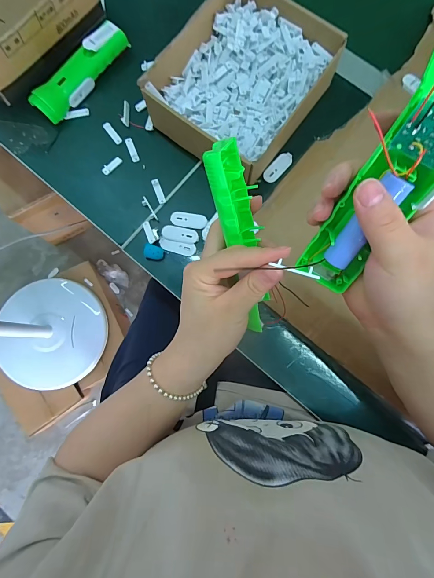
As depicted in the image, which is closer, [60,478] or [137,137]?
[60,478]

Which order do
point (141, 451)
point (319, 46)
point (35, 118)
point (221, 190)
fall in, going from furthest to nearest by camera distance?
point (35, 118) > point (319, 46) > point (141, 451) > point (221, 190)

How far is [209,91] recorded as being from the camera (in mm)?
426

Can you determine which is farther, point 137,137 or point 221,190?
point 137,137

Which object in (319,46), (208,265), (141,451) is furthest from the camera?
(319,46)

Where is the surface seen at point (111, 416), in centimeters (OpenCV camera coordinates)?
(-10.0, 12.1, 29.0)

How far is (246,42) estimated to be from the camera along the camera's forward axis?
0.412 m

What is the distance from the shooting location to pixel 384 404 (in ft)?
1.238

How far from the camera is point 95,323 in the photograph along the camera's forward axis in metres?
1.037

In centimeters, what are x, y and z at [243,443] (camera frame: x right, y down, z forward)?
(2.2, 13.2, 26.2)

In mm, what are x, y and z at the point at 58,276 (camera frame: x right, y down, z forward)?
(-578, -47, 1121)

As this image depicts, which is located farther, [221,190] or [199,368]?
[199,368]

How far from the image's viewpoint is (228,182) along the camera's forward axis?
0.702 ft

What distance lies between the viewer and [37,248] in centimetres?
114.9

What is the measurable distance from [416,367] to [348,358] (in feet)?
0.484

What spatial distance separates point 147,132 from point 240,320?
0.340 meters

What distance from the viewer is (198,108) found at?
0.417 metres

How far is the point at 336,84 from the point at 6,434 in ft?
4.503

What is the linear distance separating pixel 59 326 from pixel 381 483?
99.6 centimetres

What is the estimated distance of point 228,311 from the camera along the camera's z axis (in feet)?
0.786

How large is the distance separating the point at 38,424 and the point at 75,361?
0.224m

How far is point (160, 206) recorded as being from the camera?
0.421 meters

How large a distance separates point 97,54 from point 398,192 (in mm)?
458
